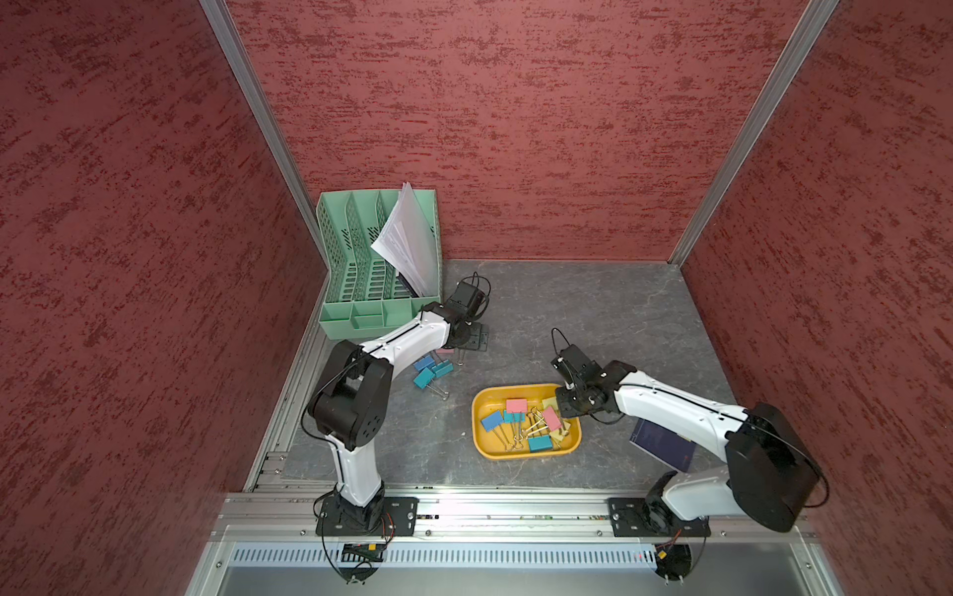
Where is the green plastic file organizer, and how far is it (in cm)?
(364, 288), 113.4 cm
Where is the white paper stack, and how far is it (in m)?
(408, 236), 0.950 m
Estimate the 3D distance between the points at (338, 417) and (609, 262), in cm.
101.8
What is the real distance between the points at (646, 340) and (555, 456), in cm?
44.2
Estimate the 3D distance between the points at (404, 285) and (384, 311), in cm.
10.8
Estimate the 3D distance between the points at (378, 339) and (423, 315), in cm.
11.8
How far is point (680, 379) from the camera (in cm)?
97.4
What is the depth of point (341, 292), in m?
1.138
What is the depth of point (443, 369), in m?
0.956
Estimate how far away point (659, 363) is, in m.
0.996
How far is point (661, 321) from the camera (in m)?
1.088
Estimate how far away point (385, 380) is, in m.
0.494
